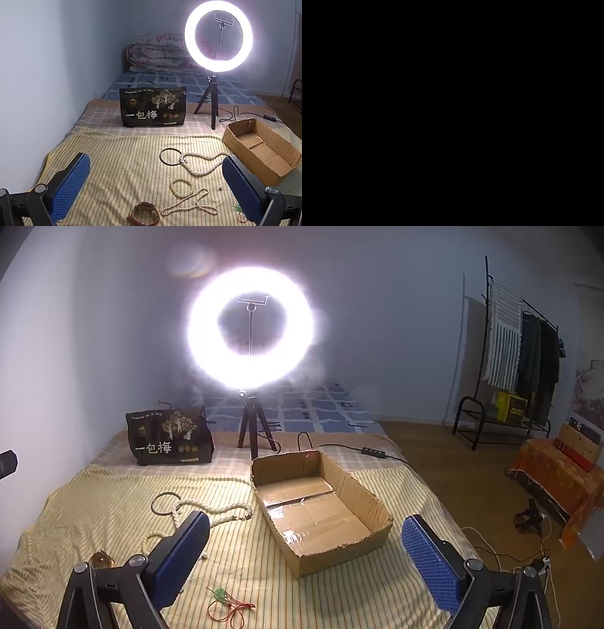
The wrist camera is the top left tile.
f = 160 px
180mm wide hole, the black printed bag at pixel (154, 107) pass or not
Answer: yes
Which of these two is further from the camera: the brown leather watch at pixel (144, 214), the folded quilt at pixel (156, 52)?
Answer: The folded quilt sits farther back.
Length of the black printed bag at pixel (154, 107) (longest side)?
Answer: Around 238mm long.
